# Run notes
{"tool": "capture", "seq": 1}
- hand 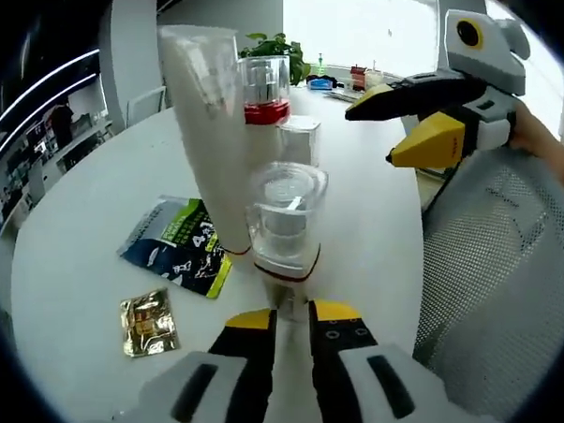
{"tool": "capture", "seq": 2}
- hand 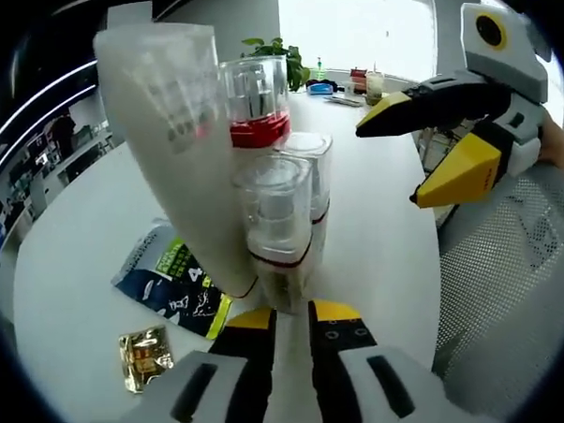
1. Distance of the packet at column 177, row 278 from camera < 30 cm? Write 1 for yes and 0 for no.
1
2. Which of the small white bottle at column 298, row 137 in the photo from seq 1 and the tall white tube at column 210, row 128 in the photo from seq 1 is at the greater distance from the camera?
the small white bottle
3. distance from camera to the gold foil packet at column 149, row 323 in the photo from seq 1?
12.9 cm
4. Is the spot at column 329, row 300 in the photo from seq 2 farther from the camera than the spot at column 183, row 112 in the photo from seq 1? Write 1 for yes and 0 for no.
1
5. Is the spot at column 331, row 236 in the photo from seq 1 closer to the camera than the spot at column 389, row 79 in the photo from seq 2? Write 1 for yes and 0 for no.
1
